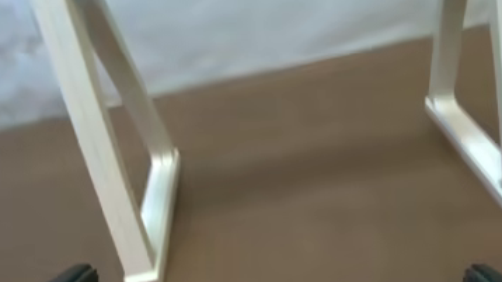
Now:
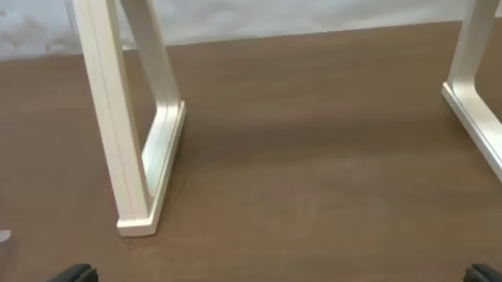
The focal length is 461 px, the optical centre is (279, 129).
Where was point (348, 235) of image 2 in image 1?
[347, 264]
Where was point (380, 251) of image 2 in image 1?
[379, 277]
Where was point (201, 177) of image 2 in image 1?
[200, 224]
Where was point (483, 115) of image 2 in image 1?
[464, 127]
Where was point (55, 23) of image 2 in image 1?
[46, 87]
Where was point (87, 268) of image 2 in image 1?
on the gripper
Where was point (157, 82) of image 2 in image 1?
[149, 134]
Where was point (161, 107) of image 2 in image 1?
[156, 158]
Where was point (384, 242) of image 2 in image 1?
[382, 266]
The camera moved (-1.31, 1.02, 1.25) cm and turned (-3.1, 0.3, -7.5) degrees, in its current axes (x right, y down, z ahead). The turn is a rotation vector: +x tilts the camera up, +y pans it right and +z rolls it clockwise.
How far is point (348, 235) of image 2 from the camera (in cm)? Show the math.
Match in image 1: (347, 264)
Lens distortion: small
Corrected for the turn = (347, 264) rotated by (3.1, -0.3, 7.5) degrees = (327, 245)
Shift in x = 327 − 348 = -21 px
Pixels from centre = 327 − 279 = 48 px
Depth = (focal length × move right − pixels from centre × move ahead) / shift = (461 × (-1.31) − 48 × 1.25) / (-21) = (-603.91 − 60) / (-21) = -663.91 / (-21) = 31.6 cm
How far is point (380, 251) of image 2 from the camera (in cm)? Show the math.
Match in image 1: (379, 277)
Lens distortion: small
Corrected for the turn = (379, 277) rotated by (3.1, -0.3, 7.5) degrees = (357, 261)
Shift in x = 357 − 380 = -23 px
Pixels from centre = 357 − 279 = 78 px
Depth = (focal length × move right − pixels from centre × move ahead) / shift = (461 × (-1.31) − 78 × 1.25) / (-23) = (-603.91 − 97.5) / (-23) = -701.41 / (-23) = 30.5 cm
